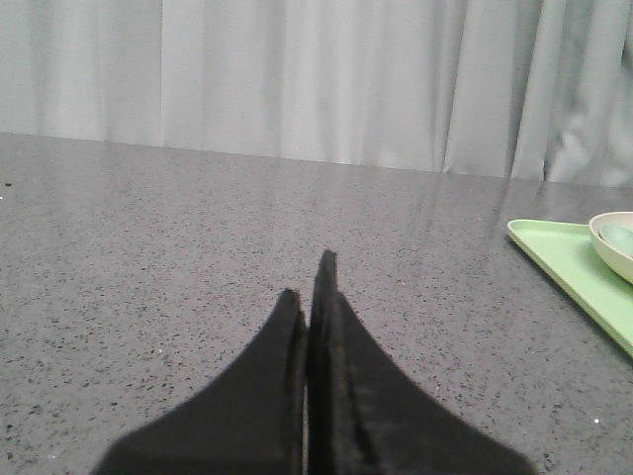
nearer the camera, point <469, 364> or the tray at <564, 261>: point <469, 364>
